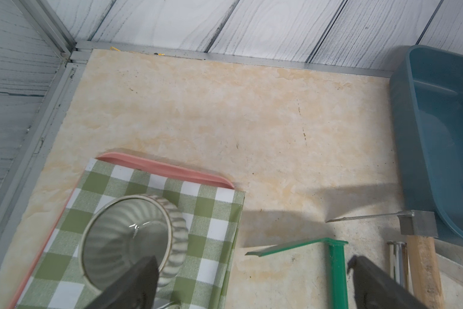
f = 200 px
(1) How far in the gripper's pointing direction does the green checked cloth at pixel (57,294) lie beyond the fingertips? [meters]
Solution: Approx. 0.068m.
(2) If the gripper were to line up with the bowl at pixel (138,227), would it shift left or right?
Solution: Easy: left.
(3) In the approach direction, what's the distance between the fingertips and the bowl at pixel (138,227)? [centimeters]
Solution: Approx. 12.7cm.
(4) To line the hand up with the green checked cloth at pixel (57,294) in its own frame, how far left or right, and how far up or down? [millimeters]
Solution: It's 214mm to the left and 149mm down in the gripper's frame.
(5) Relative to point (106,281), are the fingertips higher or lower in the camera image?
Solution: The fingertips are higher in the camera image.
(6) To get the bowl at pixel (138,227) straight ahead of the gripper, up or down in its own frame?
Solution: To aim directly at the bowl at pixel (138,227), the end effector must shift, in its own frame, down.
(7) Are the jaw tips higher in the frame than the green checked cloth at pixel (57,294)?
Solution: Yes.
